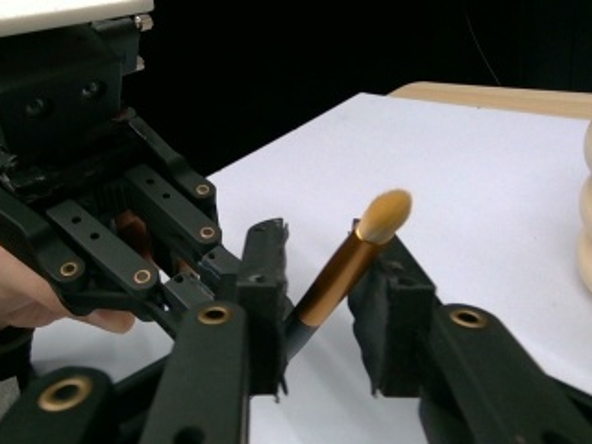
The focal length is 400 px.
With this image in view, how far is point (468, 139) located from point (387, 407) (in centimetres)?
28.3

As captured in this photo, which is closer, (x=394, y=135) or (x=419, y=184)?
(x=419, y=184)

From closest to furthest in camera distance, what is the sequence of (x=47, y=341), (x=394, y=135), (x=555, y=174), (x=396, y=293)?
(x=396, y=293), (x=555, y=174), (x=47, y=341), (x=394, y=135)

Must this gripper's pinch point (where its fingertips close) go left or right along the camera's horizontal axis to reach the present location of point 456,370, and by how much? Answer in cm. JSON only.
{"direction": "right", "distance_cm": 2.0}

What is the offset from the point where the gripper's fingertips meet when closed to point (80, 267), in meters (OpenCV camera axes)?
(-0.069, 0.005, 0.007)

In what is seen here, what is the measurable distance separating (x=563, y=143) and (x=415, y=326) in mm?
345

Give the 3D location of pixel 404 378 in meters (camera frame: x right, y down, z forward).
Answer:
(0.021, 0.030, 0.079)

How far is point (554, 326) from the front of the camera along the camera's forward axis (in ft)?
0.705

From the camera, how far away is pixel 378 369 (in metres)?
0.080

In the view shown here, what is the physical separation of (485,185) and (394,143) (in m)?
0.129

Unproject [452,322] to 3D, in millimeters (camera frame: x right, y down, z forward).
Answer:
(26, 17, 68)

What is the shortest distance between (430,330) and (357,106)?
517 mm

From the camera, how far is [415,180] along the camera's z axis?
36.7 cm

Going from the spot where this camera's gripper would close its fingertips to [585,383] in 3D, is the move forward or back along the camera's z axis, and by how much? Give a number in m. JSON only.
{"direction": "forward", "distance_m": 0.075}

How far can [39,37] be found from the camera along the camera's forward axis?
11.9cm

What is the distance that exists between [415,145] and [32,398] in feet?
1.355

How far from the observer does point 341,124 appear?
0.521 meters

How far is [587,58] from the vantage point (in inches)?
45.03

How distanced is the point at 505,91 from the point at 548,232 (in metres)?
0.306

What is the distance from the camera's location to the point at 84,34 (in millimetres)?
124

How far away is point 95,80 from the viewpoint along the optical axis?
0.412 ft

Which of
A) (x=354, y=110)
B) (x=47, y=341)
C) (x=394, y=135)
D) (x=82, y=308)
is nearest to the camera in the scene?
(x=82, y=308)

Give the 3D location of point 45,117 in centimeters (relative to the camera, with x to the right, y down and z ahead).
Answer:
(-8.1, -3.4, 12.5)

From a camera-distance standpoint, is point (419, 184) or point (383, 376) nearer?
point (383, 376)

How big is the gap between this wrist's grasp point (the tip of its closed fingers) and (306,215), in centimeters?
26.3

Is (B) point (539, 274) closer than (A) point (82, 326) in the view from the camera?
Yes

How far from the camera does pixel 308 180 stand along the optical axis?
430mm
